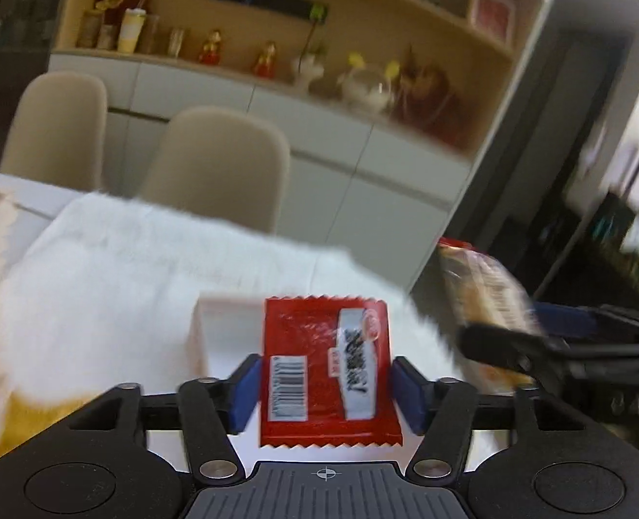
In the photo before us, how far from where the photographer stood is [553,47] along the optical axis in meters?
2.125

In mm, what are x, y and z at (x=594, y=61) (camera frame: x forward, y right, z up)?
(2098, 2325, 1739)

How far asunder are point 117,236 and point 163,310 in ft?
0.541

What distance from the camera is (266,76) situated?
1.248 m

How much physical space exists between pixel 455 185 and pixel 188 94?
1012 mm

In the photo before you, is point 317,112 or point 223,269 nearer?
point 223,269

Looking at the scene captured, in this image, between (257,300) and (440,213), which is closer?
(257,300)

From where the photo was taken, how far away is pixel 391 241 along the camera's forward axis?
4.624ft

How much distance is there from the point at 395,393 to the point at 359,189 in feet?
3.988

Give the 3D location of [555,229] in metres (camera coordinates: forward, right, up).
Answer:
(1.818, 1.384, 0.194)

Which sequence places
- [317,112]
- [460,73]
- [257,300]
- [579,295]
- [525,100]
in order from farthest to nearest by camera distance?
[525,100] > [579,295] > [460,73] > [317,112] > [257,300]

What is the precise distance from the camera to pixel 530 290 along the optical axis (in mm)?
2025

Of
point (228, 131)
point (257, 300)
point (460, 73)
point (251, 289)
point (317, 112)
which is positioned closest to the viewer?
point (257, 300)

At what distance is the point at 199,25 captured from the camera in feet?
3.775

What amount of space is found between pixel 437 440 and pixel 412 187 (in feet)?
4.283

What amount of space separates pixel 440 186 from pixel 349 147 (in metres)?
0.376

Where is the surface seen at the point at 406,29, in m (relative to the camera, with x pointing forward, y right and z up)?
(1.210, 0.339, 0.915)

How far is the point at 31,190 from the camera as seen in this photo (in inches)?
19.50

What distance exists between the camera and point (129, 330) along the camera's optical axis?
13.76 inches

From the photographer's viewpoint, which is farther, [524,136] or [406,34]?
[524,136]

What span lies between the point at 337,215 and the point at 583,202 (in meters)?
1.592

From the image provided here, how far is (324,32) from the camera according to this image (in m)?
1.207

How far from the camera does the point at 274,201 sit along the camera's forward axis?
0.968 m
